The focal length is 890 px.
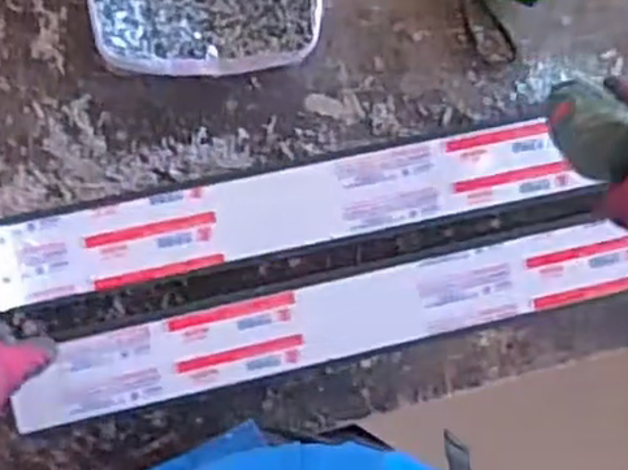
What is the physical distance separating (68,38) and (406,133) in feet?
0.978

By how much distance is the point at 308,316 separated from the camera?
0.742m

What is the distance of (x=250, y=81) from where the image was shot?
76.0 cm

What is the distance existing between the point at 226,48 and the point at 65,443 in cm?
36.1

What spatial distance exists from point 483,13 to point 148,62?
0.293 m

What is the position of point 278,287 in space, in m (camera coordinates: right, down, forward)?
(-0.031, 0.046, 0.764)

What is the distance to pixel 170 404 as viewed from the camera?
763 millimetres

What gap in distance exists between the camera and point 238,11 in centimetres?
73.4

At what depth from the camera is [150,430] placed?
756 mm

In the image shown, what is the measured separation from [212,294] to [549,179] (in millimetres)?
303

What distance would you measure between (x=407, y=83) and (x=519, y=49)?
0.106m

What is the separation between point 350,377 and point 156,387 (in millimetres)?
174

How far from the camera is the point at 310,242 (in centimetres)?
75.4

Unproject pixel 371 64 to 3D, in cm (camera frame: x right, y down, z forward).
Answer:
(4.8, -14.8, 77.4)

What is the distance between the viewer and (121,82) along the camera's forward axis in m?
0.745

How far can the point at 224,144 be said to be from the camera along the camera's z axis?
0.757 m

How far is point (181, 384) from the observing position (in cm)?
72.9

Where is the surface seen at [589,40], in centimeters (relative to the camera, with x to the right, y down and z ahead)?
(24.5, -17.3, 80.7)
